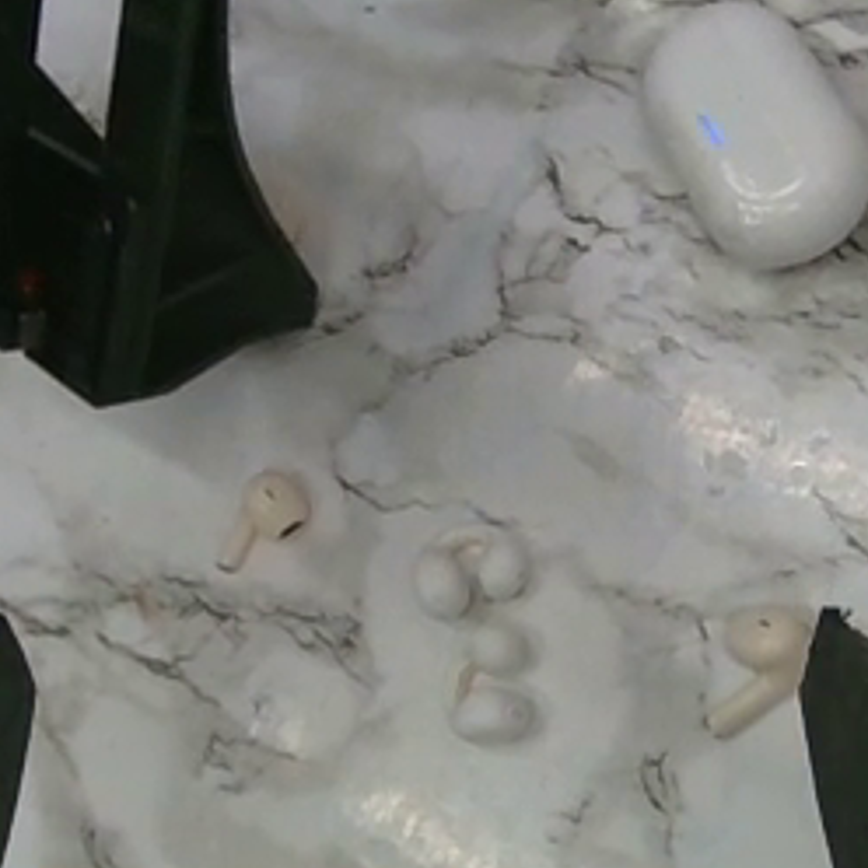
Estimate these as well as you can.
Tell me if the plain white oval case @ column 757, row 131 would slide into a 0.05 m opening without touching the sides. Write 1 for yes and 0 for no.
1

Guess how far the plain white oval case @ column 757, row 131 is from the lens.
It's 303 mm away.

